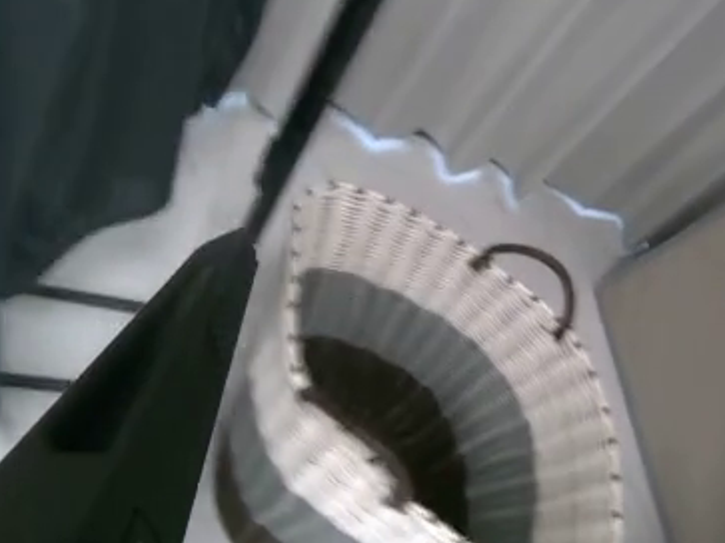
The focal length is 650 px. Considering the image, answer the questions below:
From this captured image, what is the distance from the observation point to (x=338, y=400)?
101.3cm

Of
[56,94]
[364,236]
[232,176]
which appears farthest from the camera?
[232,176]

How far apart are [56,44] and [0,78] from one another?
0.160ft

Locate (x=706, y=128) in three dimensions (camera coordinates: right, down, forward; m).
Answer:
(0.813, -0.341, 1.428)

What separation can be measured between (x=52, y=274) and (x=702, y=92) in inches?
51.76

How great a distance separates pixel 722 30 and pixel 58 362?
4.337 ft

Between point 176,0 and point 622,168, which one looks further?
point 622,168

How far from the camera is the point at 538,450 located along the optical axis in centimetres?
82.5

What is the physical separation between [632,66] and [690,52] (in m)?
0.121

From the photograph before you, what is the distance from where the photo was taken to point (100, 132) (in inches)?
26.28

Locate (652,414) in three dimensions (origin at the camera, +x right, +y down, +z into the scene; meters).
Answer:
(0.645, 0.319, 1.367)

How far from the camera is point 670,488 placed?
128.5 centimetres

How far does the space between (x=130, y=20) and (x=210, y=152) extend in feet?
2.350

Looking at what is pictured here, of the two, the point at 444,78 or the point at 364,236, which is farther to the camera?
the point at 444,78

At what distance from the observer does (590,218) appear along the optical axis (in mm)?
1708

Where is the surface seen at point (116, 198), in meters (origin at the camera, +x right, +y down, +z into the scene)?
(-0.271, -0.082, 0.757)

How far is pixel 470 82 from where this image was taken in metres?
1.358

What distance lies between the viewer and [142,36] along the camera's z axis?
59.8cm

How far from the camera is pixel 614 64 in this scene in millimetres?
1286

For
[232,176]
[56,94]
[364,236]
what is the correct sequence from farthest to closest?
[232,176] > [364,236] > [56,94]

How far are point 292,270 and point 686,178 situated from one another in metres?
1.307

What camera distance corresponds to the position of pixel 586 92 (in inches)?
53.39

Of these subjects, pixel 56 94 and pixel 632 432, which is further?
pixel 632 432
